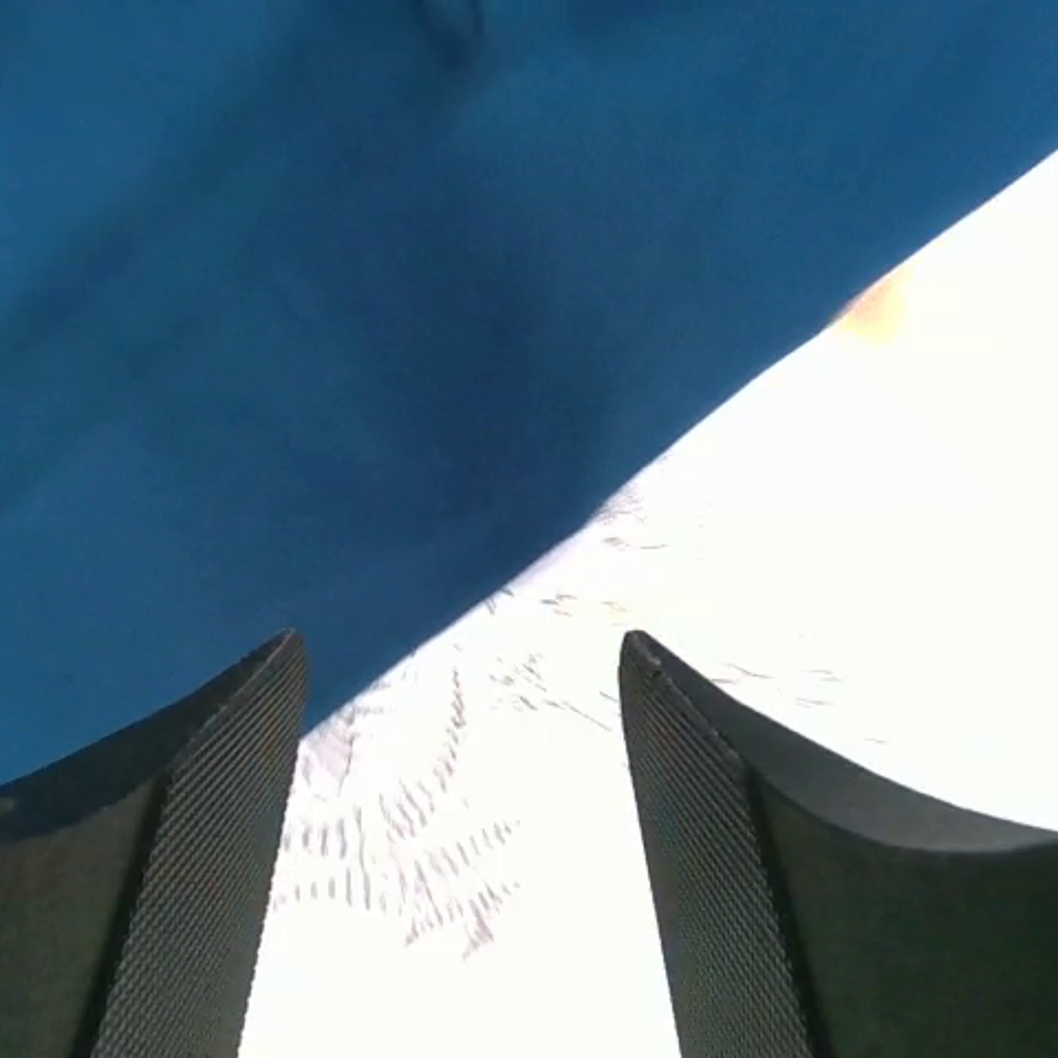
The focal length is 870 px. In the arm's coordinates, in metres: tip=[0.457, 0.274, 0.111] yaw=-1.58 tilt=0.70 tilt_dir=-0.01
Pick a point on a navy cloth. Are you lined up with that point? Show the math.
Navy cloth: pixel (199, 325)
Going straight down, the gripper lands at: (463, 542)
Gap right in the image ≈ -0.073 m
Gap up in the image ≈ 0.060 m
Image right, in the arm's axes = (cos(yaw), sin(yaw)) = (cos(-1.58), sin(-1.58)) = (-0.009, -1.000)
Image up, in the arm's axes = (-sin(yaw), cos(yaw)) = (1.000, -0.009)
Move = gap right × image right + gap up × image up = -0.073 × (-0.009, -1.000) + 0.060 × (1.000, -0.009) = (0.061, 0.072) m
New position = tip + move = (0.457, 0.274) + (0.061, 0.072) = (0.518, 0.346) m
Length of the move = √(0.061² + 0.072²) = 0.094 m
Lined up (within 0.02 m)? 0.094 ≥ 0.02, so no
